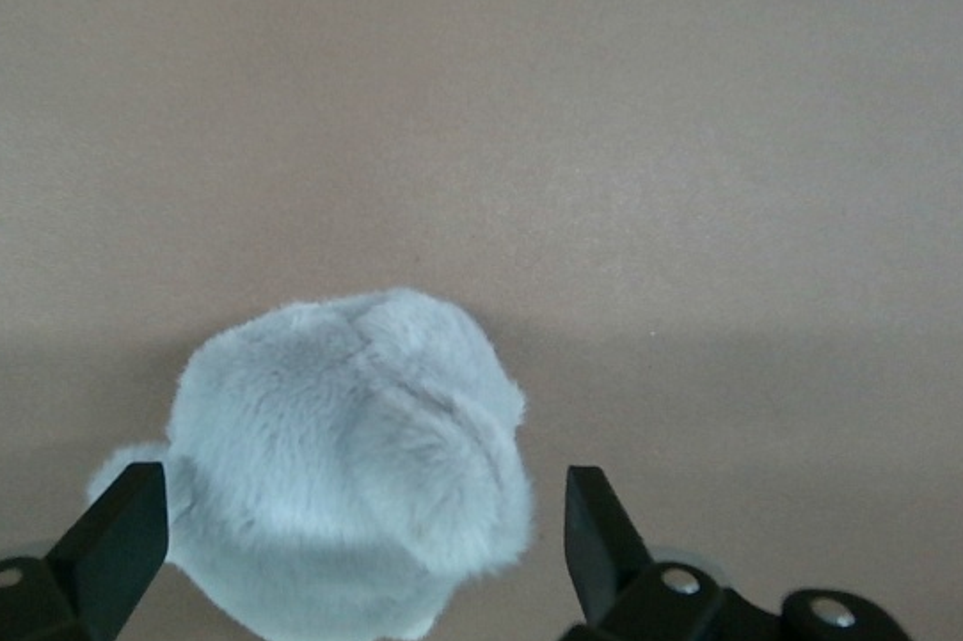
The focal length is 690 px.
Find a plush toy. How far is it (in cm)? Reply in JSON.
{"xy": [345, 476], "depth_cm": 13.4}
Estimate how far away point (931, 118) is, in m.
0.248
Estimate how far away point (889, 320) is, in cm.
23.9
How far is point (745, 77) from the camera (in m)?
0.238
